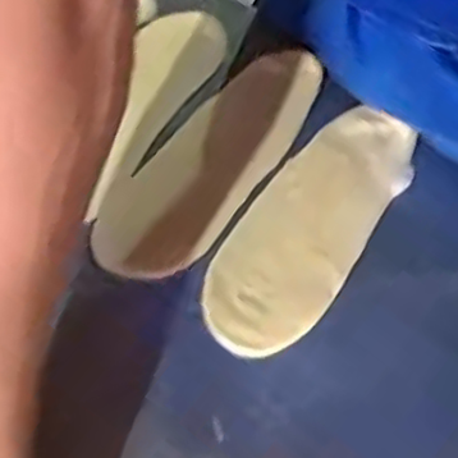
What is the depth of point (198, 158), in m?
0.515
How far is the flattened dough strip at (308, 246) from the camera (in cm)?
50.4
